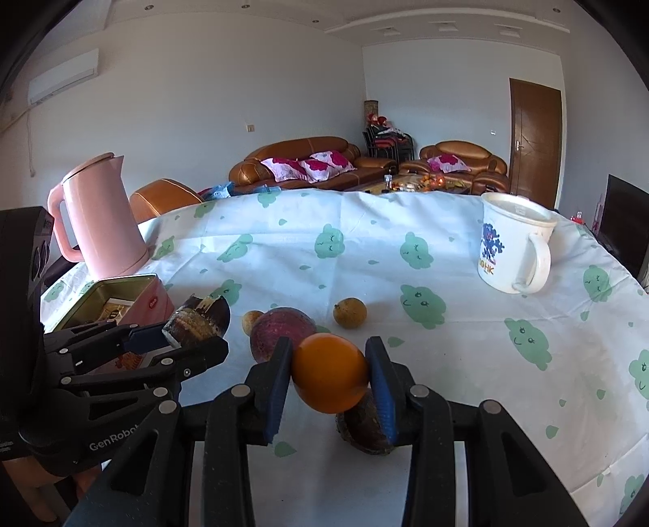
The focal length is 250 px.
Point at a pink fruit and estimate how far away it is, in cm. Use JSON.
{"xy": [278, 322], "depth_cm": 16.4}
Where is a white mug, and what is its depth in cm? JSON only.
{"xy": [517, 227], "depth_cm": 19.0}
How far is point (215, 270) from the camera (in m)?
0.324
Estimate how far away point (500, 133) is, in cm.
259.5
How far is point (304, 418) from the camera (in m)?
0.148
